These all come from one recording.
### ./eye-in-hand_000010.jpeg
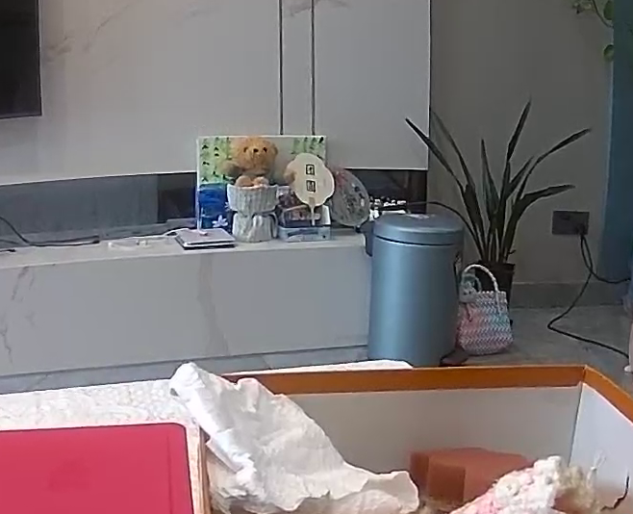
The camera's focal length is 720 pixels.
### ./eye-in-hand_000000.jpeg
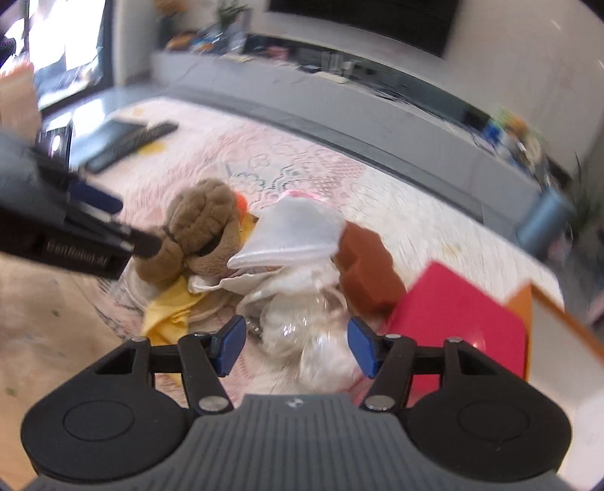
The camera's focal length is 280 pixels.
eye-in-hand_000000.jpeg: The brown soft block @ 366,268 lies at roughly 1.0 feet from the camera.
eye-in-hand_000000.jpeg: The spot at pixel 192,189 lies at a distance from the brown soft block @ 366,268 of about 0.7 feet.
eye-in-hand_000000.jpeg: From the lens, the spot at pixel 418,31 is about 3.7 feet away.
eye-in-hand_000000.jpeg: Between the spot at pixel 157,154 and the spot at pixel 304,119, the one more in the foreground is the spot at pixel 157,154.
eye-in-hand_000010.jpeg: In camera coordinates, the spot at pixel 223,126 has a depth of 6.8 feet.
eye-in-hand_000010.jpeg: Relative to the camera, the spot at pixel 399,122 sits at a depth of 7.3 feet.
